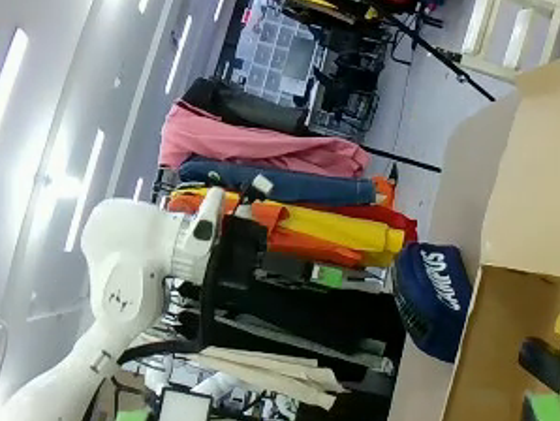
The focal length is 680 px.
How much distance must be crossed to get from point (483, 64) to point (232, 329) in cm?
139.6

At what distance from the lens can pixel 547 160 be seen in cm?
56.3

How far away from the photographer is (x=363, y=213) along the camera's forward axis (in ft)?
6.830

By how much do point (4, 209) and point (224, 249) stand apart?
10.961ft

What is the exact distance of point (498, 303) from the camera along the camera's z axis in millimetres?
650

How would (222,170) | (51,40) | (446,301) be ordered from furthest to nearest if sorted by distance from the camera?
(51,40) → (222,170) → (446,301)

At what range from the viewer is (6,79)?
3.342m

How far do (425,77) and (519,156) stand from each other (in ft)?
13.805

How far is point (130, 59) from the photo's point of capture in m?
5.435

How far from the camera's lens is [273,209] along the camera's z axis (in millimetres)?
2027

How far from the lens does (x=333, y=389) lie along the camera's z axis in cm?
203.1

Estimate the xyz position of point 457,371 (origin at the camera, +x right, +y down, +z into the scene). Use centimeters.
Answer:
(17.4, 15.9, 64.3)

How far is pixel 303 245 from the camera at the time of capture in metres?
2.068

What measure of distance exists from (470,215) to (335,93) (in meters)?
4.728

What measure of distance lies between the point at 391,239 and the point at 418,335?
1218 mm

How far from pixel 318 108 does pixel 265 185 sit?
361.7 cm

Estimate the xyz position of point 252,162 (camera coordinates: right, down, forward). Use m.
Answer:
(-0.088, -0.153, 2.166)

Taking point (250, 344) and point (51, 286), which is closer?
point (250, 344)

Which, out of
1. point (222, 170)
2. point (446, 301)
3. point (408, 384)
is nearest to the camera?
point (446, 301)

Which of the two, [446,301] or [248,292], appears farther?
[248,292]

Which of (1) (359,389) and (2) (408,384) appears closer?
(2) (408,384)

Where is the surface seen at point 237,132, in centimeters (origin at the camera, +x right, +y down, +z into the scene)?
(-13.8, -25.2, 218.5)

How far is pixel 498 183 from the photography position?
0.652 m
